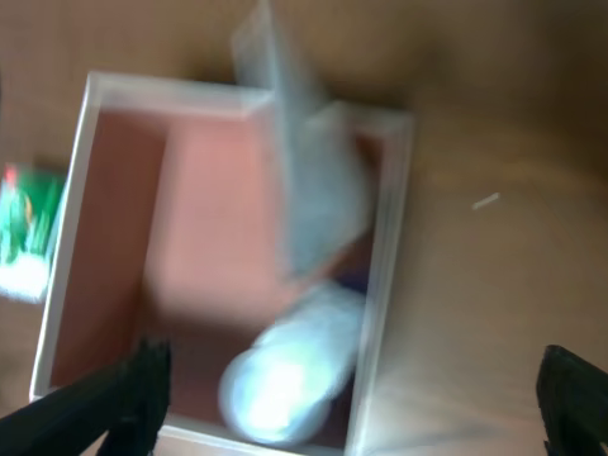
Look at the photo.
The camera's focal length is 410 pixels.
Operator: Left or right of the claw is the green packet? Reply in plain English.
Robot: In this image, the green packet sits on the gripper's left.
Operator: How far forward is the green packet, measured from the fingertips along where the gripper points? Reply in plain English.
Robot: The approach depth from the fingertips to the green packet is about 219 mm.
